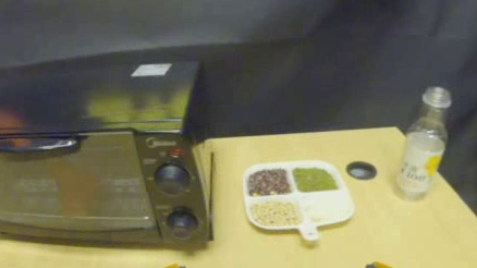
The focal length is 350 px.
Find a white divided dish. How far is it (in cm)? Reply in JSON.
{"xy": [323, 208], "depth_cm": 49.6}
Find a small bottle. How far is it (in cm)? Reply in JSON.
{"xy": [425, 143], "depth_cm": 46.4}
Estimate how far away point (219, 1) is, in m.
0.654
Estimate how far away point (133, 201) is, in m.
0.370
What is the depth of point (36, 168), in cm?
33.3
